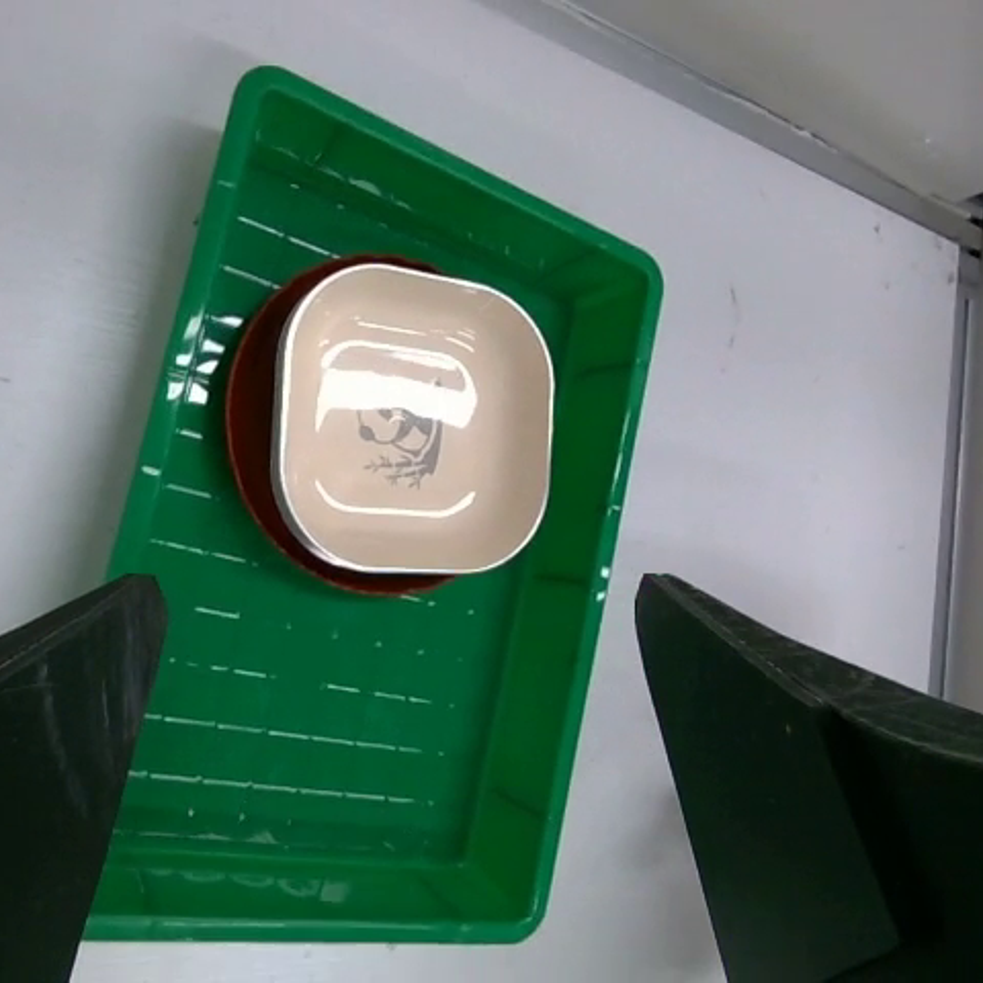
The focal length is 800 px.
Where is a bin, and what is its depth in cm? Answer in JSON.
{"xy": [578, 672], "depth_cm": 41.8}
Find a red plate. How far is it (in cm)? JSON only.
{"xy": [248, 441], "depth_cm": 38.2}
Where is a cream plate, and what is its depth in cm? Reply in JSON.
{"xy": [414, 420], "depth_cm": 41.1}
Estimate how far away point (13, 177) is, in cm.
35.4
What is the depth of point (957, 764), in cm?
6.2
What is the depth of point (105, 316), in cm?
37.1
